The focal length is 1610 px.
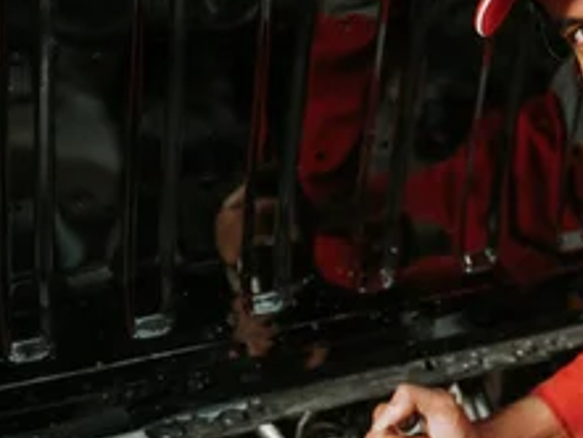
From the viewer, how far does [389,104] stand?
214 cm

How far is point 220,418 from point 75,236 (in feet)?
1.14

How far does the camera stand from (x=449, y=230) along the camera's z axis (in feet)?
7.51

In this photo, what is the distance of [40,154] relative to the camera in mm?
1940

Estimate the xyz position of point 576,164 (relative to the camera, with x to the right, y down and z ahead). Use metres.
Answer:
(0.42, -0.08, 2.35)

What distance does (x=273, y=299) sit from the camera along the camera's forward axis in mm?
2203

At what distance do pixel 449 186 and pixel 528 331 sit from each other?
292 mm

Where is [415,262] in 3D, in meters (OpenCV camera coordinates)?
(0.18, 0.06, 2.29)

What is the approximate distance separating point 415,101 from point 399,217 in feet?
0.58

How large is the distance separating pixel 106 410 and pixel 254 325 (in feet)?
0.75

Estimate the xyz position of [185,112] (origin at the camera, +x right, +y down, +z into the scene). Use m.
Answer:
(-0.13, -0.13, 2.00)

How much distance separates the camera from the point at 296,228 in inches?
85.5

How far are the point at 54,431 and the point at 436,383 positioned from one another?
55 cm

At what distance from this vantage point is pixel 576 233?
2.40 meters

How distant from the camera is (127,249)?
2069 mm

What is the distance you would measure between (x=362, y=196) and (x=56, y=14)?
0.54 meters

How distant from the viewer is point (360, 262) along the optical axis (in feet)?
7.37

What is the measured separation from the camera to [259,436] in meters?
2.32
